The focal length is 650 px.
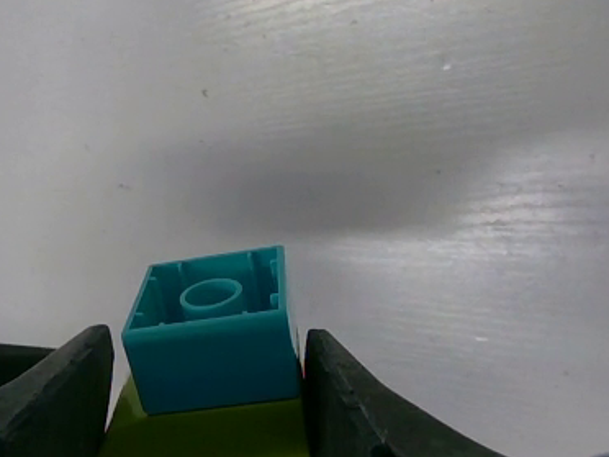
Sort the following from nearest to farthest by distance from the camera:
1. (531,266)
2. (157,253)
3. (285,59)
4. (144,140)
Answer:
(531,266), (285,59), (144,140), (157,253)

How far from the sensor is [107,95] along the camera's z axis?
1.040 ft

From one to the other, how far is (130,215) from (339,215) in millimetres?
123

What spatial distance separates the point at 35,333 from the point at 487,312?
30.2 centimetres

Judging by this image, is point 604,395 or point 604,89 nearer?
point 604,89

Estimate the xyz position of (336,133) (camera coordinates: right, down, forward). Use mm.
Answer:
(12, -38, 264)

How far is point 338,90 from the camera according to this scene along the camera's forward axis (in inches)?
10.16

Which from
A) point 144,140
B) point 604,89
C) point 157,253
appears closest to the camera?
point 604,89

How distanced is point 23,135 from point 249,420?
0.960 feet

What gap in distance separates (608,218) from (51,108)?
271 mm

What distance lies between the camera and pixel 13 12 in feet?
1.084

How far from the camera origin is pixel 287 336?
121 mm

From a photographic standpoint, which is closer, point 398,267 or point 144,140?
point 398,267

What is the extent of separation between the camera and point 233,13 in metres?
0.269

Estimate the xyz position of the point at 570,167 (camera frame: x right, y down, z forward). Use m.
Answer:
(0.088, -0.020, 0.228)

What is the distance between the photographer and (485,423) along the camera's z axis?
274mm

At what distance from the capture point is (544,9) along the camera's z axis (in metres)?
0.217

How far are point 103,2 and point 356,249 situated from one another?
0.542ft

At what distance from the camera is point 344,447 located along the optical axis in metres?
0.091

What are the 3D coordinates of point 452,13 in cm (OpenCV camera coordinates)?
(5.0, -7.3, 23.0)

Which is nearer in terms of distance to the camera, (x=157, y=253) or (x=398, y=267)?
(x=398, y=267)

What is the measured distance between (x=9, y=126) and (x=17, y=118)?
0.010m

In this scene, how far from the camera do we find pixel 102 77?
1.034 ft
